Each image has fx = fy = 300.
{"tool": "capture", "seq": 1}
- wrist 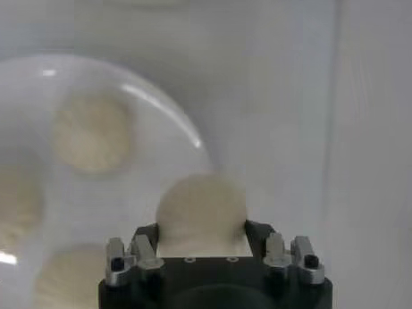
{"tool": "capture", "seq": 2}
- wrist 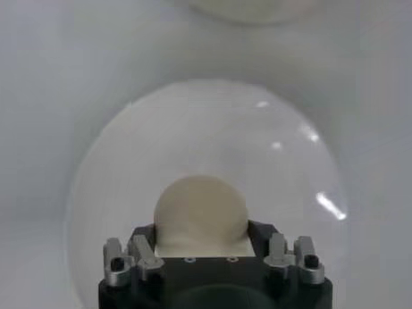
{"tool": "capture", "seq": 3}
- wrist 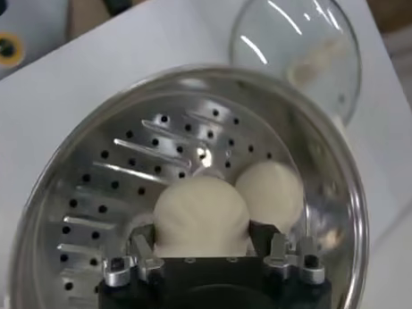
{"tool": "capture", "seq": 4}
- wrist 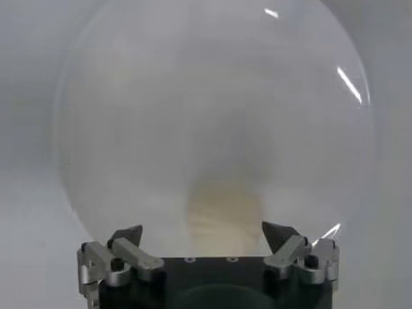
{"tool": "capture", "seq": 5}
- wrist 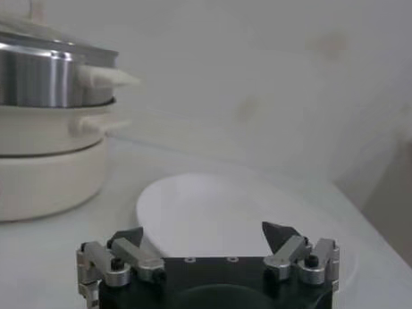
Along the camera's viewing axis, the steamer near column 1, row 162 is 31.5 cm out.
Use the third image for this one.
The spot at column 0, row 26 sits 76.6 cm from the camera.
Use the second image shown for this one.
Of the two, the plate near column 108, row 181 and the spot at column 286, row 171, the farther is the spot at column 286, row 171.
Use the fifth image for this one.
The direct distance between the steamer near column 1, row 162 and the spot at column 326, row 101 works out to 68.1 cm.
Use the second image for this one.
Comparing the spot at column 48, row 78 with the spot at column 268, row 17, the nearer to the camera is the spot at column 48, row 78.
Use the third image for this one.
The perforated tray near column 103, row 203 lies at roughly 24.9 cm from the camera.
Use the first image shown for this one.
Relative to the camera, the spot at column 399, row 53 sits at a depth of 46.7 cm.
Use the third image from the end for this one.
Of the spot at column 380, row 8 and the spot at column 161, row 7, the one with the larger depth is the spot at column 380, row 8.
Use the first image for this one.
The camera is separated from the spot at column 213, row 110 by 37.3 cm.
